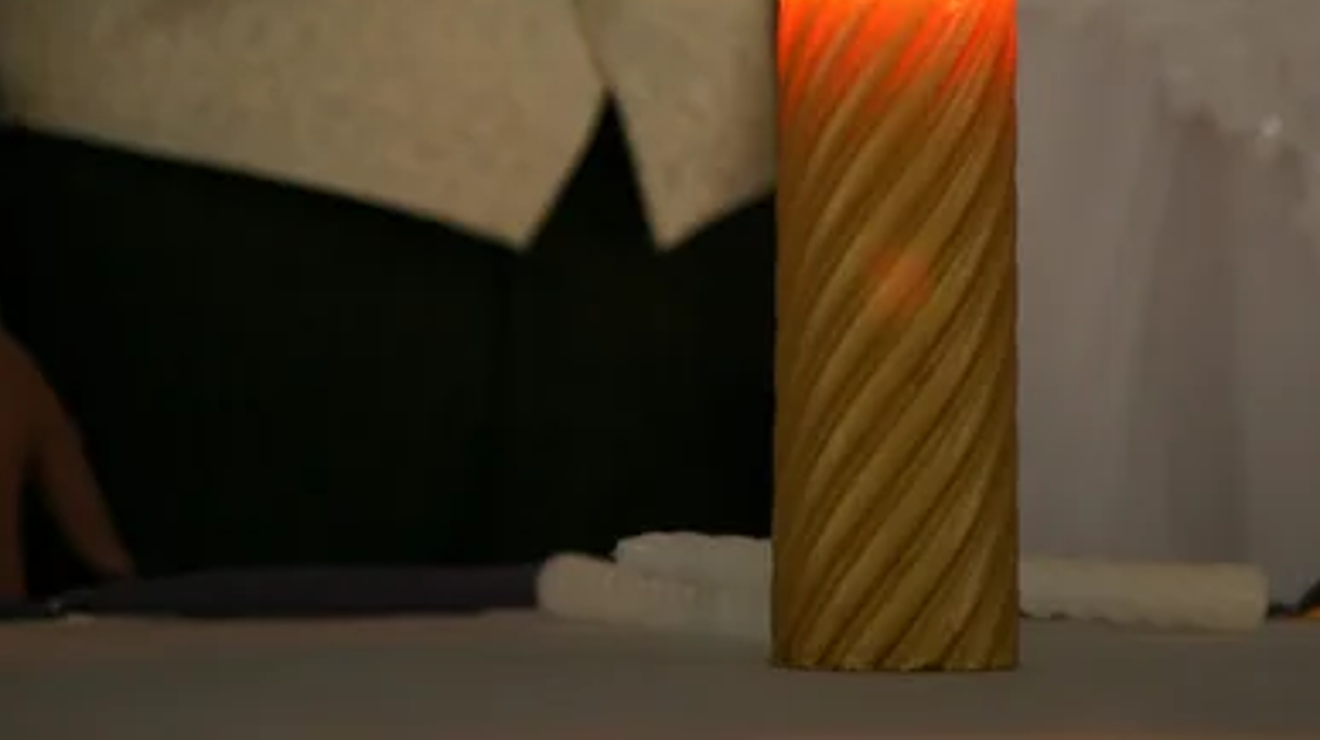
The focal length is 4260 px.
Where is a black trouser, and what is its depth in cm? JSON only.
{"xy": [383, 363], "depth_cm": 195.9}
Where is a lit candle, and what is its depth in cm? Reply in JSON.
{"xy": [895, 312], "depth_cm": 110.2}
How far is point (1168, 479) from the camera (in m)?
1.91
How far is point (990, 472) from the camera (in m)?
1.11
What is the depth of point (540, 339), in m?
1.97
